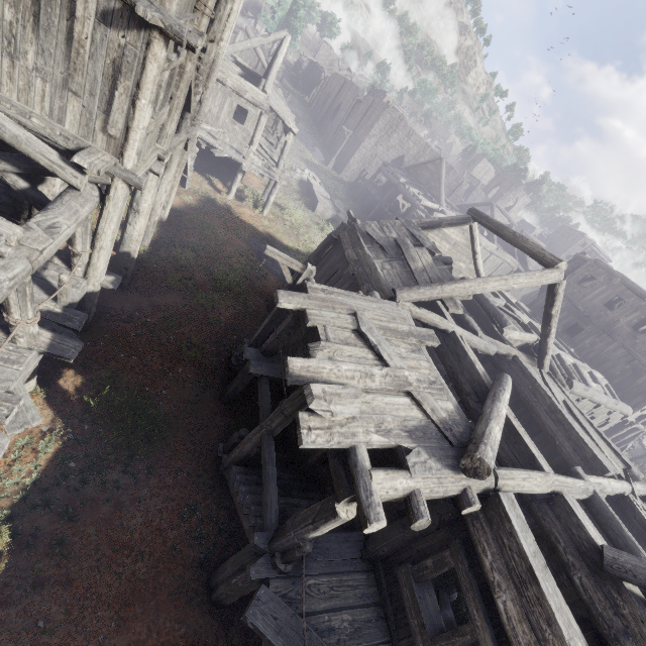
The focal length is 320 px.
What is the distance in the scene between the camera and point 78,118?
6266mm

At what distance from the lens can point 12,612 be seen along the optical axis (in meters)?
5.26

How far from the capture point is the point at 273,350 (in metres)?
8.78

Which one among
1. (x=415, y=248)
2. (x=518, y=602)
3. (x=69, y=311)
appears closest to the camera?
(x=518, y=602)

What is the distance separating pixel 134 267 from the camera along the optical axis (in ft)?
38.8

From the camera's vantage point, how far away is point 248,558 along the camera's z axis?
5938 millimetres

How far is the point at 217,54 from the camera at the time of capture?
10938mm

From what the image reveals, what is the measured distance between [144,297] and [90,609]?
839 cm

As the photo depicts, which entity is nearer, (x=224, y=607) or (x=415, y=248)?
(x=224, y=607)

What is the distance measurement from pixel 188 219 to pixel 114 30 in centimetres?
1058

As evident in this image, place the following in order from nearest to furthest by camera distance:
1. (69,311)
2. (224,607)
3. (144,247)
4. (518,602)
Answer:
(518,602)
(224,607)
(69,311)
(144,247)

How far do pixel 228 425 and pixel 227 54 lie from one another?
21.5 metres

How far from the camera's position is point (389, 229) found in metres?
11.9

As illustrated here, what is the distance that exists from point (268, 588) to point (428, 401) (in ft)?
13.5

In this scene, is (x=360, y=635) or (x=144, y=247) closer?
(x=360, y=635)

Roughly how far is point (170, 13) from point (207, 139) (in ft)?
44.8

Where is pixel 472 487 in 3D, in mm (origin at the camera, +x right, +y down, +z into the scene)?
(2411, 2638, 5195)

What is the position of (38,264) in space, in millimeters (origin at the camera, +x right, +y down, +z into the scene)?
(-4783, -977, 5438)

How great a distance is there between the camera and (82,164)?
6176 mm

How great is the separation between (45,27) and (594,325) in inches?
1121

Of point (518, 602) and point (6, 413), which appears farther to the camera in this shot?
point (6, 413)

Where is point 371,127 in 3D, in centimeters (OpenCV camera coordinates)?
(573, -2286, 3781)

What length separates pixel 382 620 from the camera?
5902mm
